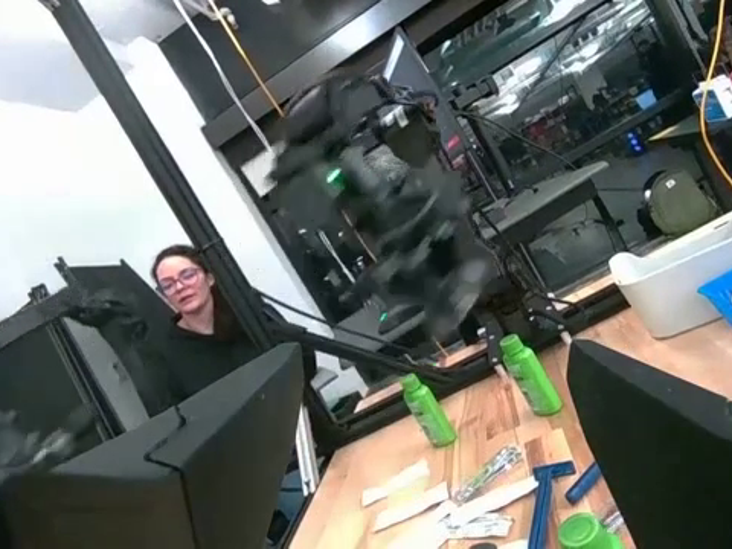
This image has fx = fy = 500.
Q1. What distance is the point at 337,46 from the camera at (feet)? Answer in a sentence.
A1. The distance between the camera and the point at 337,46 comes out to 11.3 feet.

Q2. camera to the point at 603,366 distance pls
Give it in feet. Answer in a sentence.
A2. The range from the camera to the point at 603,366 is 0.3 feet.

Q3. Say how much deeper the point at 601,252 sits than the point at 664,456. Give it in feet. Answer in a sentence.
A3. The distance from the camera to the point at 601,252 minus the distance to the point at 664,456 comes out to 11.7 feet.

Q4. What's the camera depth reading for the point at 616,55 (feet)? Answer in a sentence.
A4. The distance between the lens and the point at 616,55 is 11.0 feet.

